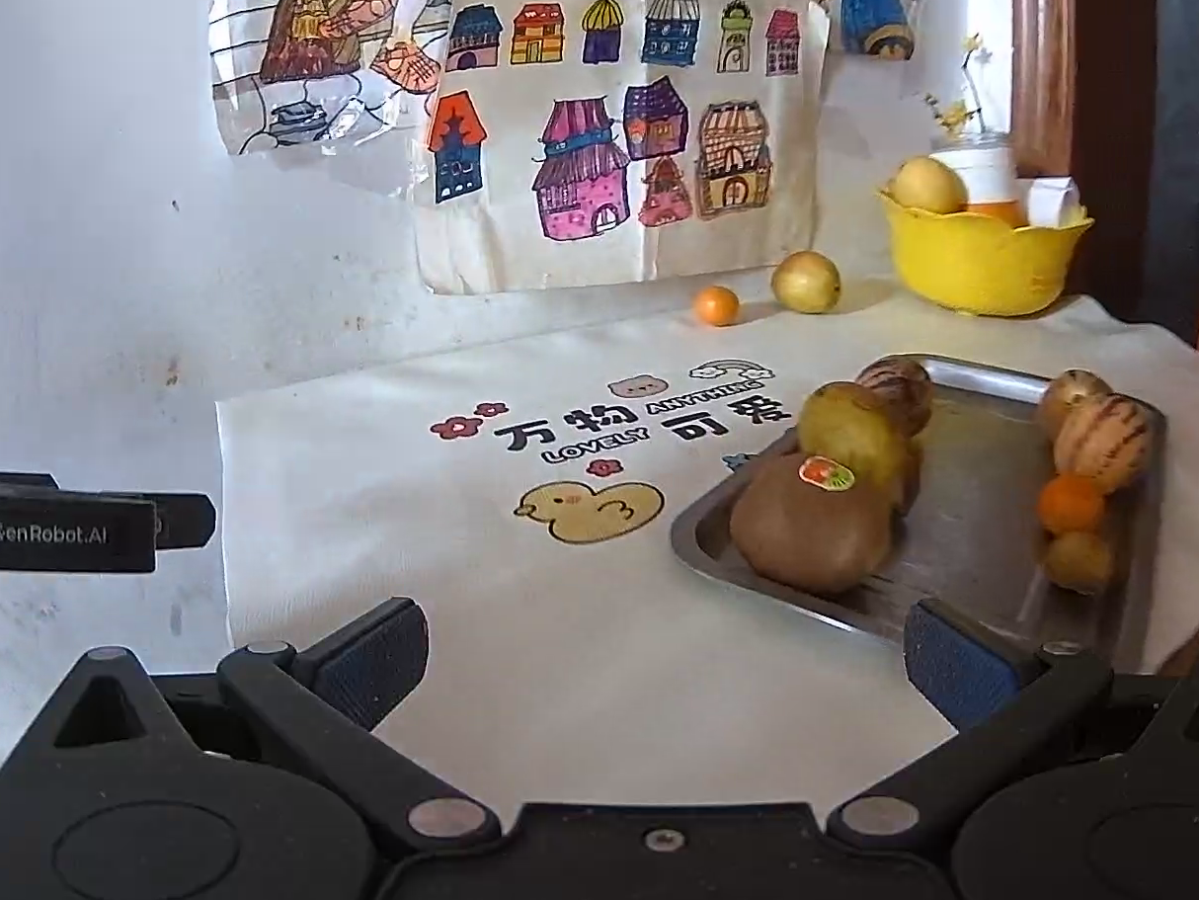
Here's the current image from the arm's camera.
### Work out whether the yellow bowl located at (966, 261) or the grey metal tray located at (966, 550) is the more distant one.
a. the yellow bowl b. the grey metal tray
a

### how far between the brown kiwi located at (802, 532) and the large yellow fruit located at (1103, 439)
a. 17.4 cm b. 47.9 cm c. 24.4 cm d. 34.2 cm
a

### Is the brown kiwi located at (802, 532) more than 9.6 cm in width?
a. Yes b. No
b

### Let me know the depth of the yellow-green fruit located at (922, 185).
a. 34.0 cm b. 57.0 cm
b

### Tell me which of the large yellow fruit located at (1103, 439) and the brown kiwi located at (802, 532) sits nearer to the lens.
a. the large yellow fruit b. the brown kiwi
b

